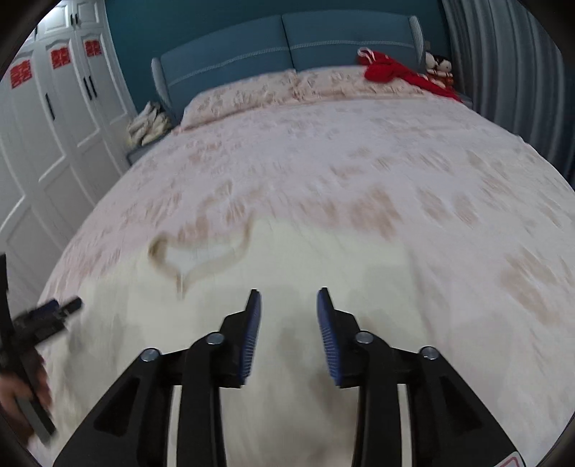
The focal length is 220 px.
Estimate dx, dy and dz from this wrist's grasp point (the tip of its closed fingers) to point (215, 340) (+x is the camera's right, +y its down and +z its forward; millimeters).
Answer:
(-29, 2, -53)

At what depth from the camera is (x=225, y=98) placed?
0.96 metres

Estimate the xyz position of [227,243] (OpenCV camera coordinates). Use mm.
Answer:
(-91, 2, 325)

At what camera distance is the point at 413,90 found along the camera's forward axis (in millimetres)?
834

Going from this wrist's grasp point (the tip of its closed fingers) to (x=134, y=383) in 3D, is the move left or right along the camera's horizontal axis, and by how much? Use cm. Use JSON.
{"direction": "left", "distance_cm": 5.4}

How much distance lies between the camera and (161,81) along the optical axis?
43.09 inches

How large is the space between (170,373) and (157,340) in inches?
8.39

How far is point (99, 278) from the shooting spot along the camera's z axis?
33.2 cm

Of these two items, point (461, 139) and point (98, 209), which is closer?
point (461, 139)

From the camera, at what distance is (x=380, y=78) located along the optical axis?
2.784 ft

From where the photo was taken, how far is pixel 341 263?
0.846 ft

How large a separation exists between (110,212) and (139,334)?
52.3cm

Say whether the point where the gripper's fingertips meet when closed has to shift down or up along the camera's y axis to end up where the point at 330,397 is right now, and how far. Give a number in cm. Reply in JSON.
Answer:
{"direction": "down", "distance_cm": 10.0}

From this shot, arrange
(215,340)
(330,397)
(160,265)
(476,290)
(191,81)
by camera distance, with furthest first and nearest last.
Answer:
(191,81) > (160,265) > (476,290) > (330,397) > (215,340)

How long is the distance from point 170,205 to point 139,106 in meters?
1.77

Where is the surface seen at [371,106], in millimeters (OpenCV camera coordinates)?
(332, -544, 737)

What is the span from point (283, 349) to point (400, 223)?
0.22 metres

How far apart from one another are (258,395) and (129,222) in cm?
49.9

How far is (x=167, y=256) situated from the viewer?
333 mm

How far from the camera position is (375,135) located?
20.02 inches

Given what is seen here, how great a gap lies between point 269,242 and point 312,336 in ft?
0.48

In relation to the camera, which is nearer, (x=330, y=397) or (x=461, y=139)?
(x=330, y=397)

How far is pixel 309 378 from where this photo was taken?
0.575ft

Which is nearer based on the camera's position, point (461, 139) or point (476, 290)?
point (476, 290)

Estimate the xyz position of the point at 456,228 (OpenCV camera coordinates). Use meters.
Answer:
(0.243, -0.019, 0.255)

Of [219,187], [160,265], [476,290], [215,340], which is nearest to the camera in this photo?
[215,340]

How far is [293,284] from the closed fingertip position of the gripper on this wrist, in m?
0.12
